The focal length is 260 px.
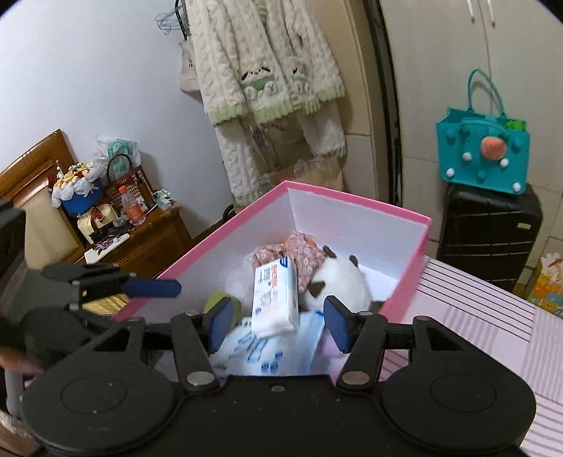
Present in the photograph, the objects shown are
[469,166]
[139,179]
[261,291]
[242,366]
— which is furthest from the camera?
[139,179]

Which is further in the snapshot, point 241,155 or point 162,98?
point 162,98

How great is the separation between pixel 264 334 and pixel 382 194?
120.0 cm

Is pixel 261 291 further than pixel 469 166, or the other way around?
pixel 469 166

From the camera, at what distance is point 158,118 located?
115.5 centimetres

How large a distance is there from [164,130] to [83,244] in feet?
2.342

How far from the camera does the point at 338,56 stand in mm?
870

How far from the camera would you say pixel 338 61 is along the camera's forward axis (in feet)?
2.917

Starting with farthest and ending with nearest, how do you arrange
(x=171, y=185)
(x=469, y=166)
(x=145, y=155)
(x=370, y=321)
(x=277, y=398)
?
1. (x=171, y=185)
2. (x=145, y=155)
3. (x=469, y=166)
4. (x=370, y=321)
5. (x=277, y=398)

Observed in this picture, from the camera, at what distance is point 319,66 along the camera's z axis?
82.1 centimetres

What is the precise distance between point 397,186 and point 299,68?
636 mm

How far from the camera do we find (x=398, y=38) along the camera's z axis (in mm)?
603

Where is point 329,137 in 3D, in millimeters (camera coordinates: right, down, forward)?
(237, -478, 1101)

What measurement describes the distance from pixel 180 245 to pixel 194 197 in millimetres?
484

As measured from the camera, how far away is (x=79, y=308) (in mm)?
138

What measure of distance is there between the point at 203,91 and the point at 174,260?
70.3 cm

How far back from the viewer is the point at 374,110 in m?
0.982

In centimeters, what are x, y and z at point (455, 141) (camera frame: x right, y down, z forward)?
(50.8, -29.2, 57.8)

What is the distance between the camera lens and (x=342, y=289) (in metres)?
0.260

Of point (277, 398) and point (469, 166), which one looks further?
point (469, 166)

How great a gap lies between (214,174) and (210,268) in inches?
51.68

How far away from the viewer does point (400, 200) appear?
105.8 cm

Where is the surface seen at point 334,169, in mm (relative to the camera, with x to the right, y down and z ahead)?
(254, -333, 1125)
